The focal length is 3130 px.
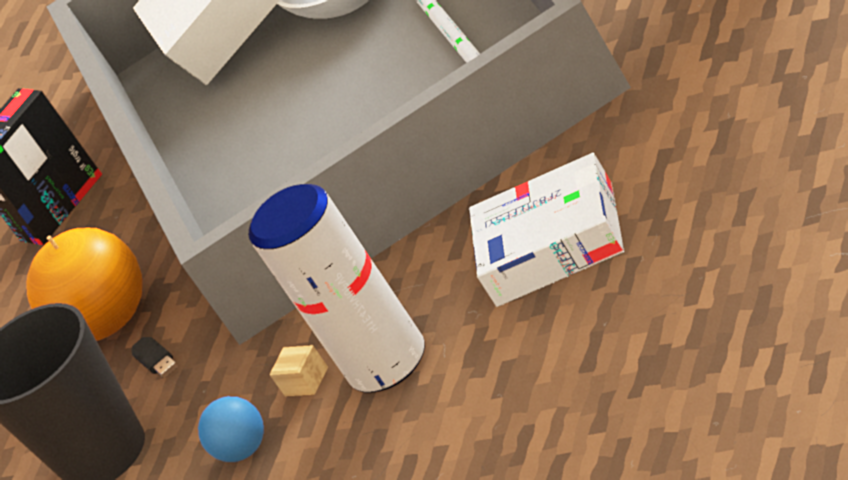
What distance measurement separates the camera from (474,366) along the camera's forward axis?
1875 mm

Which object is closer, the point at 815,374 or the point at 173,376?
the point at 815,374

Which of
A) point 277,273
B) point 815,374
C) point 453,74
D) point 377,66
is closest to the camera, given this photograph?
point 815,374

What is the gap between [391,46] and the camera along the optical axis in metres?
2.17

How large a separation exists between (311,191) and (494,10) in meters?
0.35

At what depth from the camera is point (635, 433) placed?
1.76 meters

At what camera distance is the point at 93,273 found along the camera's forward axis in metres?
2.04

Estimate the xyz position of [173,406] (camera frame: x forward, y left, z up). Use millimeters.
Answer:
(1991, 159, -106)

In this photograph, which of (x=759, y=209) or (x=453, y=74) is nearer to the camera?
(x=759, y=209)

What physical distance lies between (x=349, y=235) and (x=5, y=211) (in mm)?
428

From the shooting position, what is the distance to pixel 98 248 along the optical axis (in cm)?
204.9

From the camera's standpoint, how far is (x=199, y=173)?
2171 millimetres

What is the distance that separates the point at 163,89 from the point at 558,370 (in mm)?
549

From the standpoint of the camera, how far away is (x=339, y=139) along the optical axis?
83.41 inches

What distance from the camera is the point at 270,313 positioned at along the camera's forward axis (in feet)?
6.57

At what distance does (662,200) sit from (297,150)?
0.33m

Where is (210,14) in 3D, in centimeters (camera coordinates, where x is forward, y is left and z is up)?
(220.8, 15.0, 15.9)
